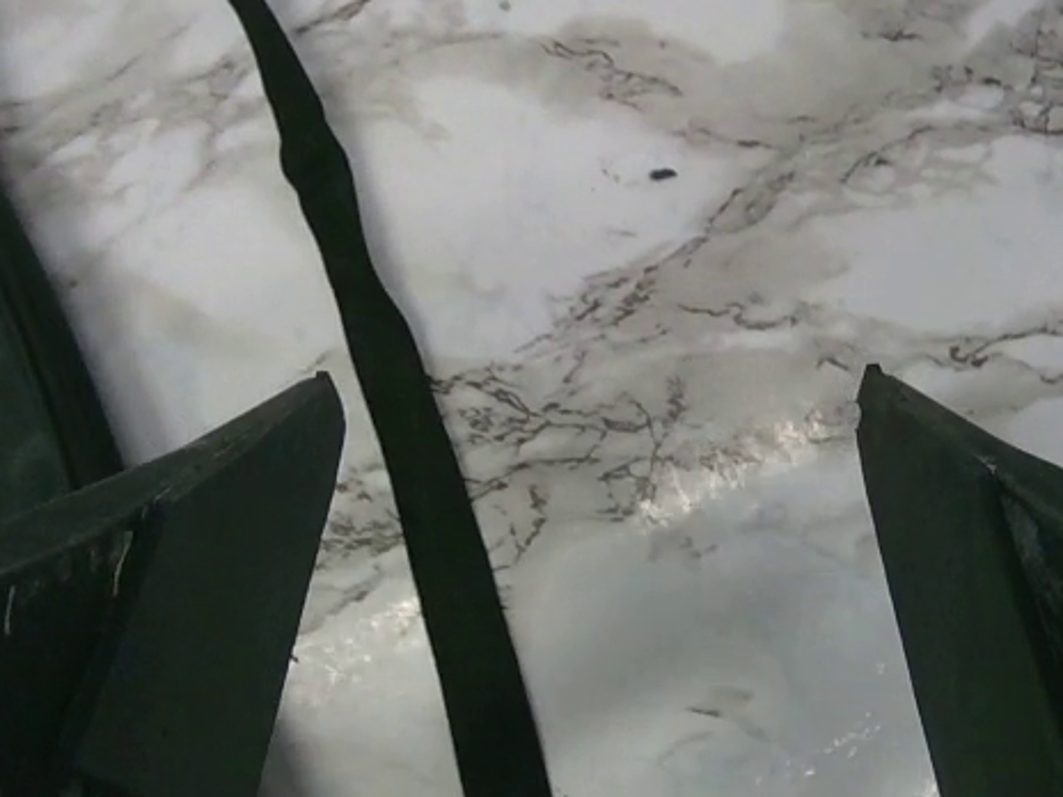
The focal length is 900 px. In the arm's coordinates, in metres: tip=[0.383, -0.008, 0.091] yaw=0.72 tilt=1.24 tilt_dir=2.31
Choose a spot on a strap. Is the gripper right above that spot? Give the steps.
Strap: pixel (493, 727)
Where the gripper would land: (628, 474)
Error right in the picture ~ -0.030 m
Error up in the picture ~ -0.056 m
Picture right, in the arm's axes = (cos(yaw), sin(yaw)) = (cos(0.72), sin(0.72)) = (0.752, 0.659)
Picture up, in the arm's axes = (-sin(yaw), cos(yaw)) = (-0.659, 0.752)
Move = error right * picture right + error up * picture up = -0.030 * (0.752, 0.659) + (-0.056) * (-0.659, 0.752) = (0.014, -0.062) m
Target = tip + move = (0.383, -0.008) + (0.014, -0.062) = (0.397, -0.070) m
Length of the move = sqrt(0.014**2 + (-0.062)**2) = 0.064 m
Lined up (within 0.02 m)? 0.064 >= 0.02, so no
